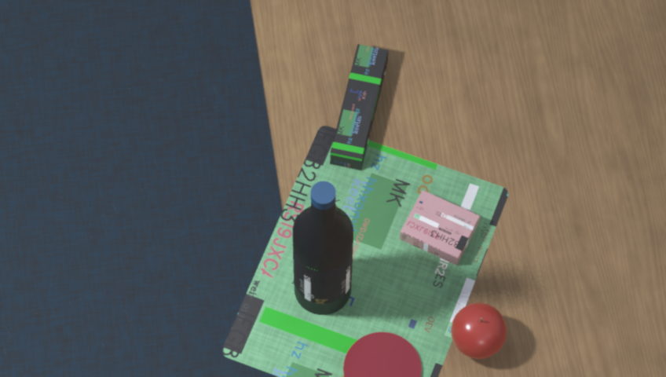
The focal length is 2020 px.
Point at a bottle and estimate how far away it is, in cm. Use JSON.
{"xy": [323, 253], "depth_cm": 248.1}
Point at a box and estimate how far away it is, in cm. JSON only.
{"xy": [439, 227], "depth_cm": 268.3}
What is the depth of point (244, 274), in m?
3.378
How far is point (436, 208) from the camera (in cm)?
269.4
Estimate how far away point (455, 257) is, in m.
2.665
